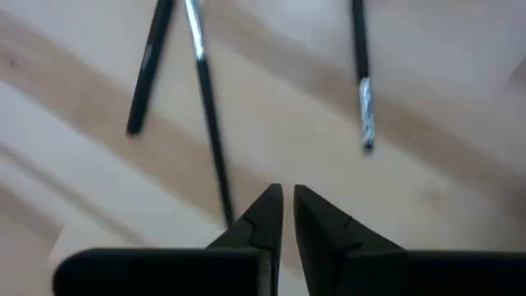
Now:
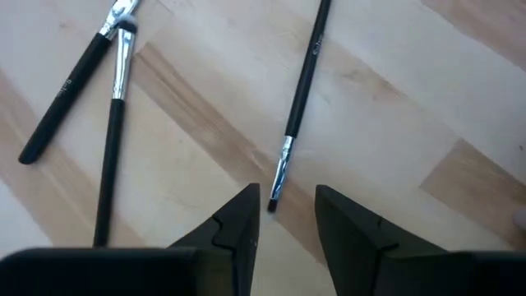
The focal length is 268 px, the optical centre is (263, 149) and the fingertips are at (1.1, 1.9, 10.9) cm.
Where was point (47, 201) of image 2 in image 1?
[163, 164]
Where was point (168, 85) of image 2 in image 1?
[244, 31]
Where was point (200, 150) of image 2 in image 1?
[291, 88]
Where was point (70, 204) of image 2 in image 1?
[185, 163]
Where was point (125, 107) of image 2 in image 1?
[208, 62]
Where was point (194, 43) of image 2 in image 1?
out of view
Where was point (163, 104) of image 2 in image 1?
[243, 52]
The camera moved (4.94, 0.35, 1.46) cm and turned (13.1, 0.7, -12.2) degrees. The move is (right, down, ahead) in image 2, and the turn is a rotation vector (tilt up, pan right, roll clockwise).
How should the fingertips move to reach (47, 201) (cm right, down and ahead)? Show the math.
Match in image 1: (163, 164)
Lens distortion: small
With the camera's turn undone = (163, 164) rotated by (-13.1, -0.7, 12.2) degrees = (149, 204)
Parallax in x = 149 − 47 = 102 px
Pixels from centre = 149 − 263 = -114 px
Depth = (focal length × move right − pixels from centre × move ahead) ÷ parallax = (268 × 4.94 − (-114) × 1.46) ÷ 102 = (1323.92 − (-166.44)) ÷ 102 = 1490.36 ÷ 102 = 14.6 cm
Right of the camera = (x − centre x) × depth ÷ focal length = (47 − 263) × 14.6 ÷ 268 = -11.8 cm
Down from the camera = (y − centre y) × depth ÷ focal length = (201 − 149) × 14.6 ÷ 268 = 2.8 cm
From the fingertips = (right, down, depth) − fingertips = (-11.8, 2.8, 14.6) − (1.1, 1.9, 10.9) = (-12.9, 0.9, 3.7) cm
Between the fingers? no
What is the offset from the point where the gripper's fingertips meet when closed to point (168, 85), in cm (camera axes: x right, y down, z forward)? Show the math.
Match in image 1: (244, 31)
Lens distortion: small
With the camera's turn undone = (244, 31) rotated by (-13.1, -0.7, 12.2) degrees = (260, 97)
Parallax in x = 260 − 168 = 92 px
Pixels from centre = 260 − 263 = -3 px
Depth = (focal length × move right − pixels from centre × move ahead) ÷ parallax = (268 × 4.94 − (-3) × 1.46) ÷ 92 = (1323.92 − (-4.38)) ÷ 92 = 1328.3 ÷ 92 = 14.4 cm
Right of the camera = (x − centre x) × depth ÷ focal length = (168 − 263) × 14.4 ÷ 268 = -5.1 cm
Down from the camera = (y − centre y) × depth ÷ focal length = (85 − 149) × 14.4 ÷ 268 = -3.4 cm
From the fingertips = (right, down, depth) − fingertips = (-5.1, -3.4, 14.4) − (1.1, 1.9, 10.9) = (-6.2, -5.3, 3.5) cm
Between the fingers? no
